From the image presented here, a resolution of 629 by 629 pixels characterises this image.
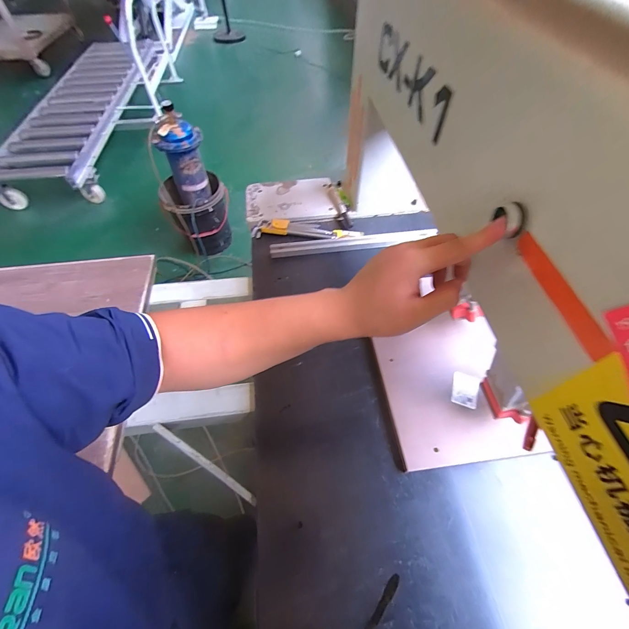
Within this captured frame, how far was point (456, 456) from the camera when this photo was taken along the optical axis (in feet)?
1.650

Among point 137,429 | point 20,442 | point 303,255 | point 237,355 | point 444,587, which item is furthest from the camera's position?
point 303,255

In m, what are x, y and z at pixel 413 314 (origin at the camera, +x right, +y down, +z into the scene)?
(0.088, 0.000, 0.275)

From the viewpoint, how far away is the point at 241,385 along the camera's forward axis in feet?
2.033

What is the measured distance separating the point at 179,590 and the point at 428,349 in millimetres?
518

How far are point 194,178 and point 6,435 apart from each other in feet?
5.270

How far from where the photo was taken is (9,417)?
0.204 metres

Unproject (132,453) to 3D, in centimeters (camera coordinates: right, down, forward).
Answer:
(-71.2, 54.5, 122.0)

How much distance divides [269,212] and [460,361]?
609mm

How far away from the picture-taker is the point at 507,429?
1.709 feet

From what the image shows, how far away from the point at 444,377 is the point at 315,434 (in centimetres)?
25.9

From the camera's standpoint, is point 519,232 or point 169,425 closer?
point 519,232

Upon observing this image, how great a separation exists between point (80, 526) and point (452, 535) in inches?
18.69

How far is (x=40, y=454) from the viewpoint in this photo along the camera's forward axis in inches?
8.68

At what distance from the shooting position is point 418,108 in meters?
0.414

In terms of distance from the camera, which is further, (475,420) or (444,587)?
(475,420)

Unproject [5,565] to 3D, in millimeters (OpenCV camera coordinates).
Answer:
(-169, 137, 170)

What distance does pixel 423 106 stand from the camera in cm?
39.6

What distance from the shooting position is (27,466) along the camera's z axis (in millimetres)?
206

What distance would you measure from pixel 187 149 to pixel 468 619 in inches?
68.67

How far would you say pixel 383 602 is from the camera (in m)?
0.306

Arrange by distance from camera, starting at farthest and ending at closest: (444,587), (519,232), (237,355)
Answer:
(444,587), (237,355), (519,232)

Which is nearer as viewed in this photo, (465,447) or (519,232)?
(519,232)
